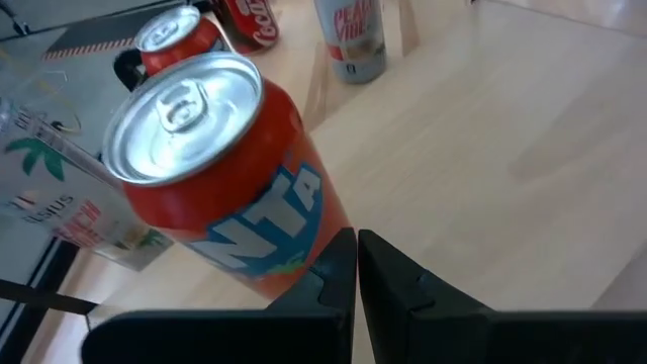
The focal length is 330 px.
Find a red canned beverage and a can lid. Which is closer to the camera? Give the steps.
Red canned beverage: at (180, 34), depth ≈ 23.8 cm
Can lid: at (185, 115), depth ≈ 10.3 cm
Comparison: 10.3 < 23.8
Closer to the camera: can lid
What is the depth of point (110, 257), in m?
0.254
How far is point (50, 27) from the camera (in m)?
3.091
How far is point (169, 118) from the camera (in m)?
0.104
